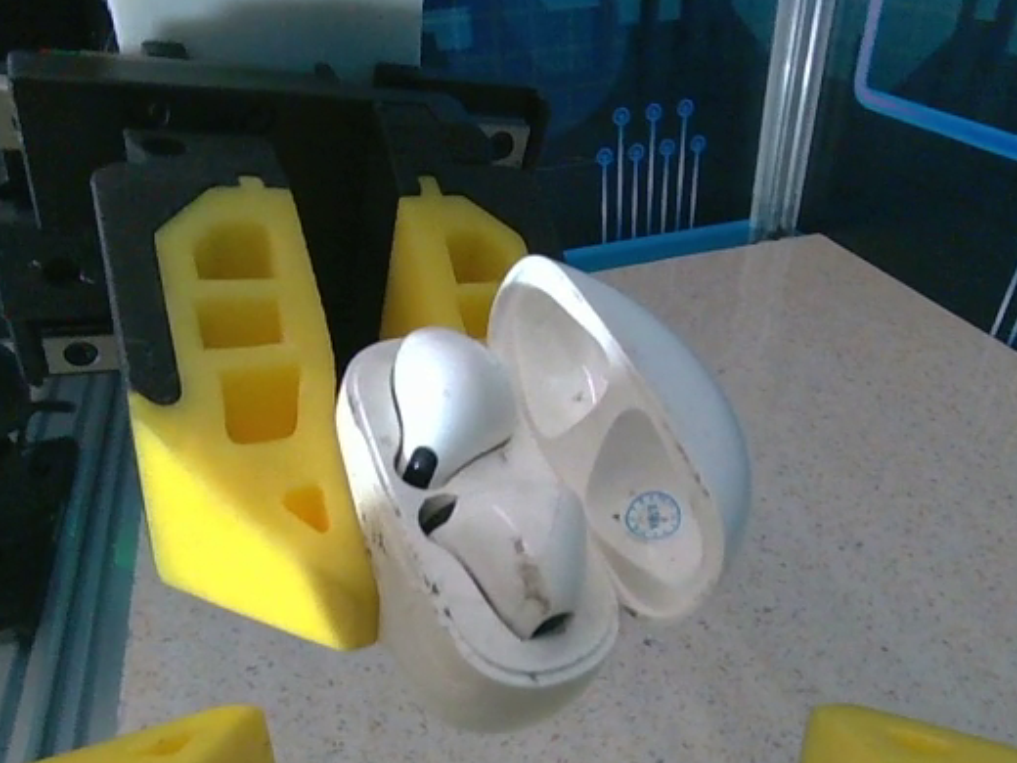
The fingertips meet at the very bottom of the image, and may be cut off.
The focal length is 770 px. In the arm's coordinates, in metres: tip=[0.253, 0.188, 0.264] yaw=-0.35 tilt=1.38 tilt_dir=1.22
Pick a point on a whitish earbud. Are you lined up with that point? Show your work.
Whitish earbud: pixel (517, 535)
Going straight down, the gripper lands at: (534, 744)
Gap right in the picture ~ -0.001 m
Gap up in the picture ~ 0.004 m
Picture right, in the arm's axes = (cos(yaw), sin(yaw)) = (cos(-0.35), sin(-0.35)) = (0.939, -0.343)
Picture up, in the arm's axes = (-sin(yaw), cos(yaw)) = (0.343, 0.939)
Move = gap right * picture right + gap up * picture up = -0.001 * (0.939, -0.343) + 0.004 * (0.343, 0.939) = (0.000, 0.004) m
New position = tip + move = (0.253, 0.188) + (0.000, 0.004) = (0.253, 0.192) m
Length of the move = sqrt(0.000**2 + 0.004**2) = 0.004 m
Lined up (within 0.02 m)? 0.004 < 0.02, so yes
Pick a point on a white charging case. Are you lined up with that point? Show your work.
White charging case: pixel (626, 421)
Going straight down, the gripper lands at: (534, 744)
Gap right in the picture ~ 0.011 m
Gap up in the picture ~ 0.016 m
Picture right, in the arm's axes = (cos(yaw), sin(yaw)) = (cos(-0.35), sin(-0.35)) = (0.939, -0.343)
Picture up, in the arm's axes = (-sin(yaw), cos(yaw)) = (0.343, 0.939)
Move = gap right * picture right + gap up * picture up = 0.011 * (0.939, -0.343) + 0.016 * (0.343, 0.939) = (0.016, 0.011) m
New position = tip + move = (0.253, 0.188) + (0.016, 0.011) = (0.269, 0.199) m
Length of the move = sqrt(0.016**2 + 0.011**2) = 0.019 m
Lined up (within 0.02 m)? 0.019 < 0.02, so yes
